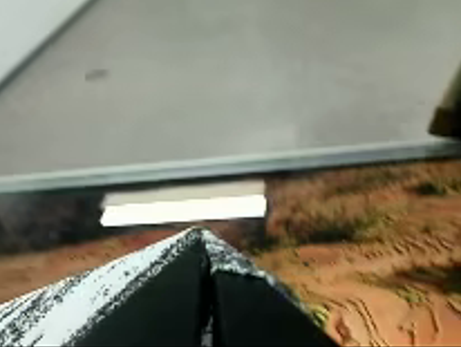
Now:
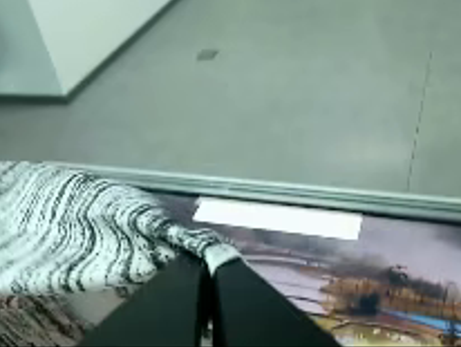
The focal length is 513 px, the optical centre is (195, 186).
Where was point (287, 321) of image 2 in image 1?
on the gripper
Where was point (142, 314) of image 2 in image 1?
on the gripper
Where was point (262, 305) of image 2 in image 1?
on the gripper
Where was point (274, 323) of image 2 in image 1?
on the gripper
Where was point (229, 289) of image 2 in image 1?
on the gripper
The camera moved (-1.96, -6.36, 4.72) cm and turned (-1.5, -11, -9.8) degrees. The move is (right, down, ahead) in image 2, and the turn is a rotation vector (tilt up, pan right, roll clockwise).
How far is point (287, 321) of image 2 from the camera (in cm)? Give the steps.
In image 1: it moves with the camera, so can't triangulate
Depth by eye ≈ 9.4 cm
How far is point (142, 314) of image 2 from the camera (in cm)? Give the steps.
In image 1: it moves with the camera, so can't triangulate
Depth by eye ≈ 11.6 cm
